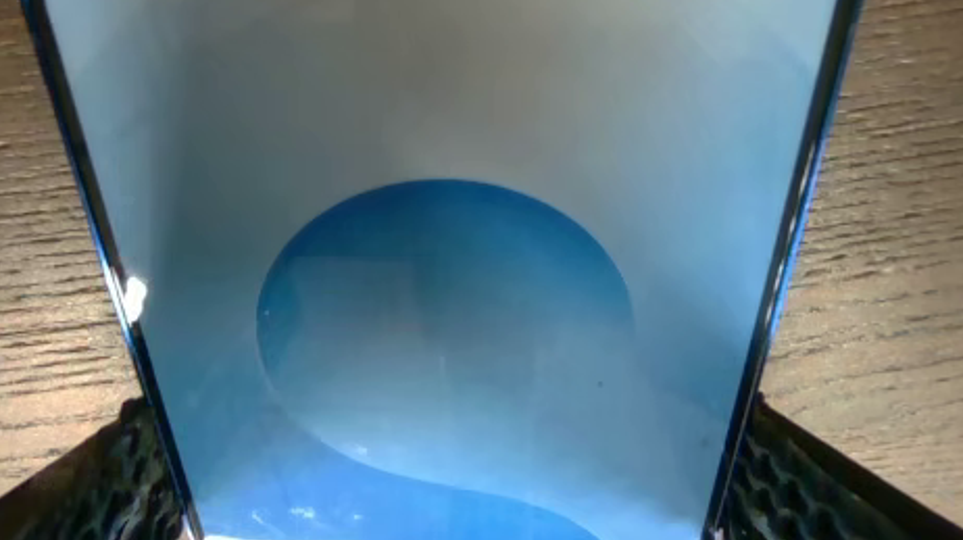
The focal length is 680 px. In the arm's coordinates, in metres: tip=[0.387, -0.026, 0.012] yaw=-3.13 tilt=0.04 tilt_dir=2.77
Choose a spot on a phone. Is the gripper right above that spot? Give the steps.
Phone: at (442, 101)
Going straight down, the gripper lands at: (449, 439)
Offset right in the picture ≈ 0.000 m
Offset up in the picture ≈ 0.052 m
Picture right, in the arm's axes = (cos(yaw), sin(yaw)) = (cos(-3.13), sin(-3.13)) = (-1.000, -0.012)
Picture up, in the arm's axes = (-sin(yaw), cos(yaw)) = (0.012, -1.000)
Move = offset right * picture right + offset up * picture up = 0.000 * (-1.000, -0.012) + 0.052 * (0.012, -1.000) = (0.001, -0.052) m
Goal = tip + move = (0.387, -0.026) + (0.001, -0.052) = (0.388, -0.078) m
Length of the move = sqrt(0.001^2 + (-0.052)^2) = 0.052 m
Lined up (within 0.02 m)? 0.052 >= 0.02, so no
